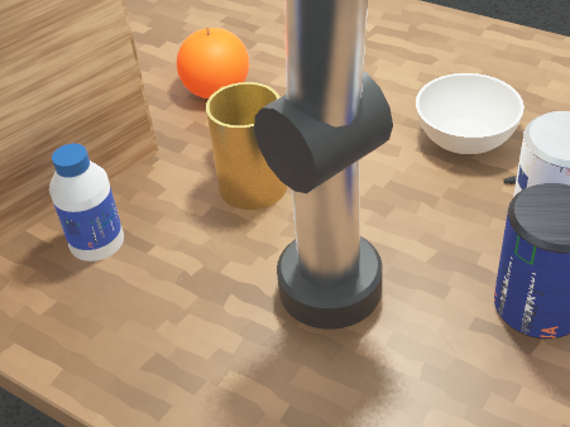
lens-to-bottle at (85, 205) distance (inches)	28
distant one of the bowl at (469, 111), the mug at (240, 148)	bowl
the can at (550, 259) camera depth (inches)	24
